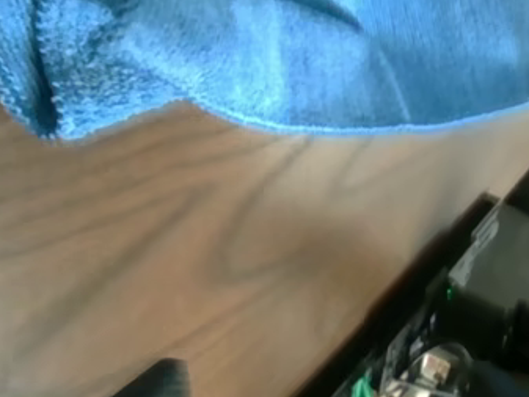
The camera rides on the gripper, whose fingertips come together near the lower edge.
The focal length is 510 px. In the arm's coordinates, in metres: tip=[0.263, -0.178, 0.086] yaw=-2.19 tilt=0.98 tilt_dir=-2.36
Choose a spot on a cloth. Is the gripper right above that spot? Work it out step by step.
Cloth: at (342, 25)
Going straight down, the gripper lands at: (16, 207)
Error right in the image ≈ 0.134 m
Error up in the image ≈ 0.024 m
Image right, in the arm's axes = (cos(yaw), sin(yaw)) = (cos(-2.19), sin(-2.19)) = (-0.580, -0.814)
Image up, in the arm's axes = (-sin(yaw), cos(yaw)) = (0.814, -0.580)
Move = error right · image right + error up · image up = 0.134 · (-0.580, -0.814) + 0.024 · (0.814, -0.580) = (-0.058, -0.123) m
New position = tip + move = (0.263, -0.178) + (-0.058, -0.123) = (0.205, -0.301) m
Length of the move = √((-0.058)² + (-0.123)²) = 0.136 m
Lined up (within 0.02 m)? 0.136 ≥ 0.02, so no
